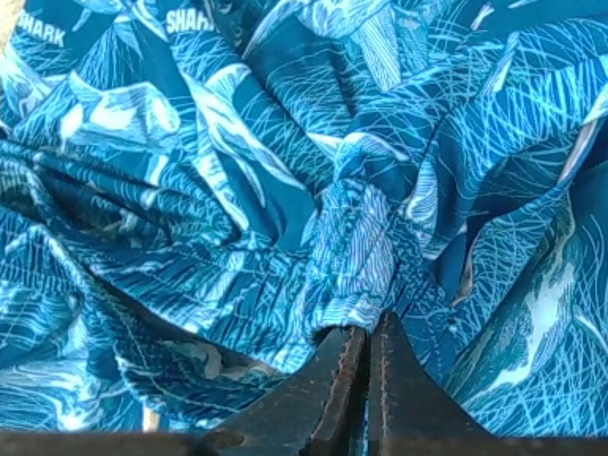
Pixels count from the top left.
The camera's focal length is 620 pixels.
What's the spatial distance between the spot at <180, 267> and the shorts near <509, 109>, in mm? 157 millimetres.
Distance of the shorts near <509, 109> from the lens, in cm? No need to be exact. 17 centimetres.
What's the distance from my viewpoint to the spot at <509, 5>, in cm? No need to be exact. 19 centimetres.
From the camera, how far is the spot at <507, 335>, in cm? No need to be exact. 21 centimetres.
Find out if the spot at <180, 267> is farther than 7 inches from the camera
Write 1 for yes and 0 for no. 1
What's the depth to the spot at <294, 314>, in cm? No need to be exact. 24 centimetres.
